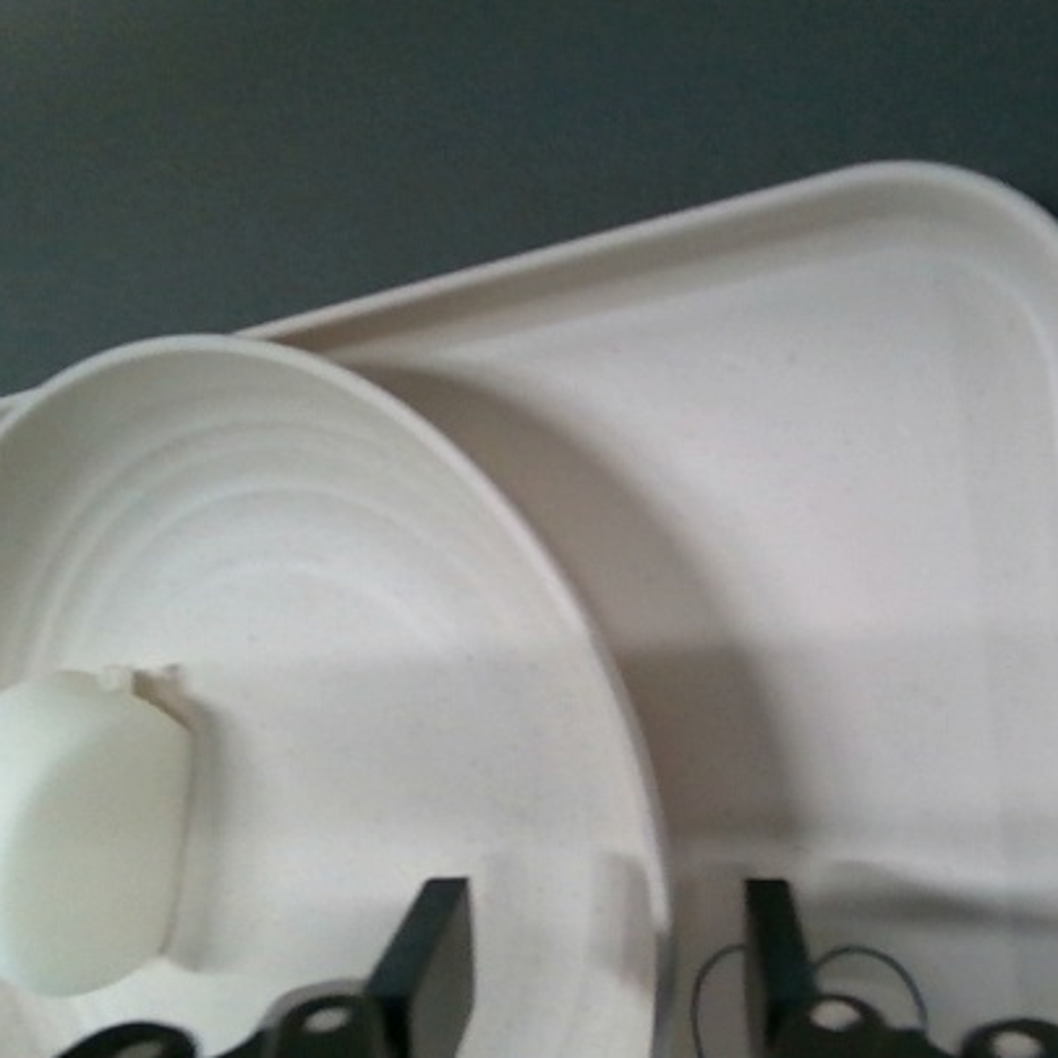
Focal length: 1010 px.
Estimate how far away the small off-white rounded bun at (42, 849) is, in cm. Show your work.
Physical size ≈ 6.2 cm
Opposite edges: (28, 989), (62, 672)
Apparent size = √((62 - 28)² + (989 - 672)²) = 319 px
Distance = focal length × physical size / apparent size = 1010 × 6.2 / 319 = 19.6 cm
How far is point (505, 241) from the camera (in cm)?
18.7
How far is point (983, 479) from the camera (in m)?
0.152
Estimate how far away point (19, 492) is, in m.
0.216
